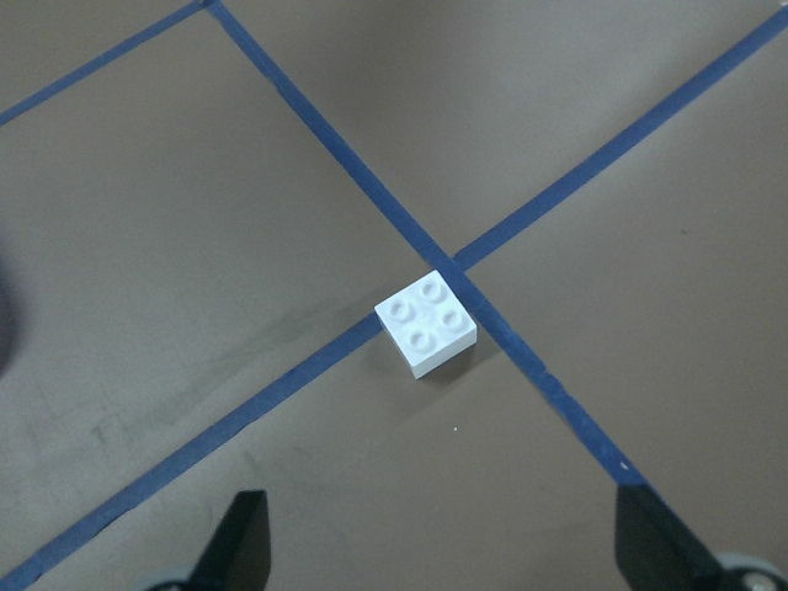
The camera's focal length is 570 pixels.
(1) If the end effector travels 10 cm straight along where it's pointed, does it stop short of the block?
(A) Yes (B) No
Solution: (B) No
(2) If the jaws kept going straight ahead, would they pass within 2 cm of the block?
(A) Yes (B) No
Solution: (B) No
